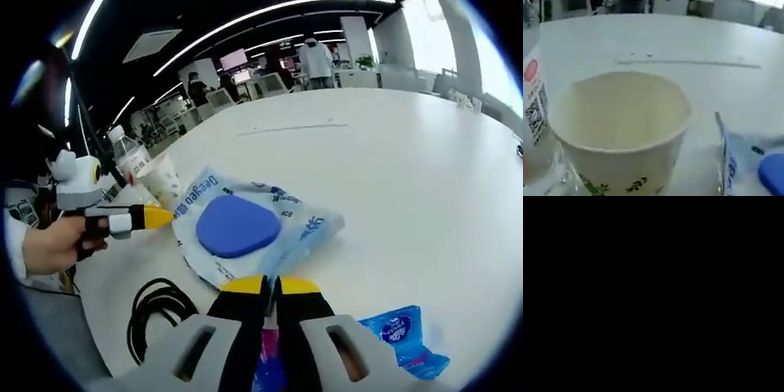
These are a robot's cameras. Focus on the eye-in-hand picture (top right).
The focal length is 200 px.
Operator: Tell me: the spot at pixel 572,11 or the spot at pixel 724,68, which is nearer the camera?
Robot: The spot at pixel 724,68.
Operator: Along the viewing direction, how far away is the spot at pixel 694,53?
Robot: 418mm.
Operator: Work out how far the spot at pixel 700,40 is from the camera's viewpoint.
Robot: 513mm.
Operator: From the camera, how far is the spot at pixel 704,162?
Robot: 167mm.
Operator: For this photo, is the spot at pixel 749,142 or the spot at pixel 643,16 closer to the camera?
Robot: The spot at pixel 749,142.
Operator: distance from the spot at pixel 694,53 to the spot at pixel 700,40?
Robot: 115mm.
